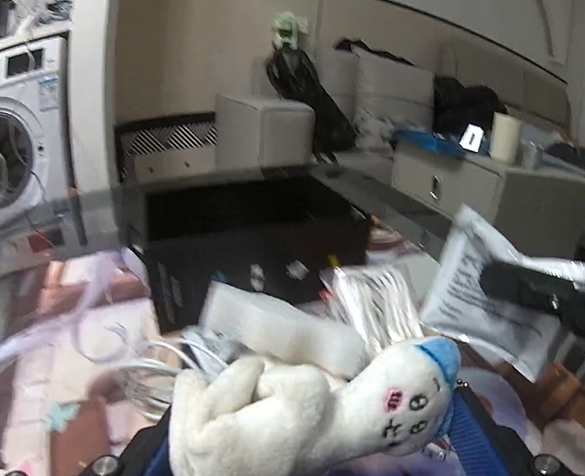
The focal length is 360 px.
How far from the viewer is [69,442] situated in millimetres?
163

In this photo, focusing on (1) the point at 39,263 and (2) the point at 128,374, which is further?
(1) the point at 39,263

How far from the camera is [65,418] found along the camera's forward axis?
0.587 feet

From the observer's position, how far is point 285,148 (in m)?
1.198

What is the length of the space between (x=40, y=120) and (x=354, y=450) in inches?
53.93

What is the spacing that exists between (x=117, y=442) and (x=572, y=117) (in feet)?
13.869

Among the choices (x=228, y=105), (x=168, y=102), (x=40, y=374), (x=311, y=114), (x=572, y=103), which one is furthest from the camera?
(x=572, y=103)

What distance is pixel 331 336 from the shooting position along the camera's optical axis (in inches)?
7.92

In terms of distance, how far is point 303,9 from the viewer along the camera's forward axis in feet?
5.561

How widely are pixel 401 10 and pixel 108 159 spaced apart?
1.862m

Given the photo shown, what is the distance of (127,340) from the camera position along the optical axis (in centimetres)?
25.1

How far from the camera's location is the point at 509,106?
2343 mm

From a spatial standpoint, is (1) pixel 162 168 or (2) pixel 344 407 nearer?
(2) pixel 344 407

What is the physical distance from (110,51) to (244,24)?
715 mm

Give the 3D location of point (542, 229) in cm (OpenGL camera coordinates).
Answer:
(80.1, 5.6, -96.3)

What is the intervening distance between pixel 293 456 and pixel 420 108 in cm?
182.9

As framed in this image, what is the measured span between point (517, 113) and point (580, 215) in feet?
5.834

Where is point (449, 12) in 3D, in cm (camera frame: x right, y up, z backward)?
(101.6, 163.1, -198.0)

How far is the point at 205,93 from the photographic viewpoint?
1734 millimetres

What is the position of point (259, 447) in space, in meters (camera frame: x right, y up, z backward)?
(-0.009, -0.048, -0.073)

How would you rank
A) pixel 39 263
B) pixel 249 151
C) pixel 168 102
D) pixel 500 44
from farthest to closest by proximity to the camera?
pixel 500 44 → pixel 168 102 → pixel 249 151 → pixel 39 263

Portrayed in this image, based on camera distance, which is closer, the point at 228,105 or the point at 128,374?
the point at 128,374

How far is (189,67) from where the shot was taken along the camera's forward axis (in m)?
1.641
